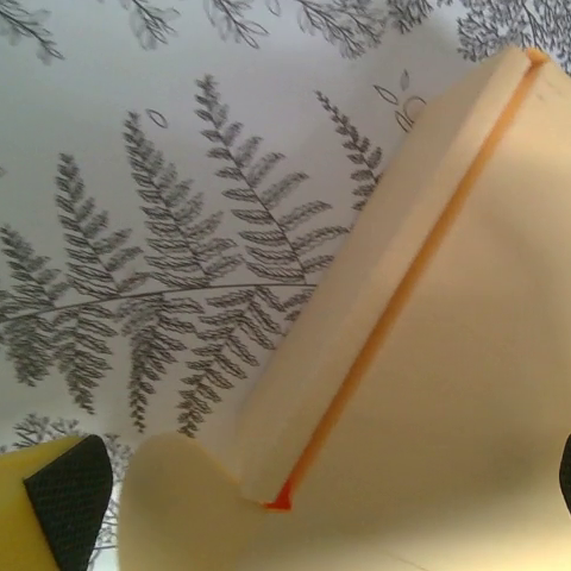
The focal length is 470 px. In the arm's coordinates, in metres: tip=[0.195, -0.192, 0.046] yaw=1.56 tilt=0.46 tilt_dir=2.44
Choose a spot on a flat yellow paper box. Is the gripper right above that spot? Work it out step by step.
Flat yellow paper box: at (500, 309)
Going straight down, the gripper lands at: (334, 455)
Gap right in the image ≈ 0.035 m
Gap up in the image ≈ 0.028 m
Image right, in the arm's axes = (cos(yaw), sin(yaw)) = (cos(1.56), sin(1.56)) = (0.011, 1.000)
Image up, in the arm's axes = (-sin(yaw), cos(yaw)) = (-1.000, 0.011)
Move = gap right · image right + gap up · image up = 0.035 · (0.011, 1.000) + 0.028 · (-1.000, 0.011) = (-0.028, 0.035) m
Target = tip + move = (0.195, -0.192) + (-0.028, 0.035) = (0.167, -0.157) m
Distance to move = √((-0.028)² + 0.035²) = 0.045 m
Lined up (within 0.02 m)? 0.045 ≥ 0.02, so no
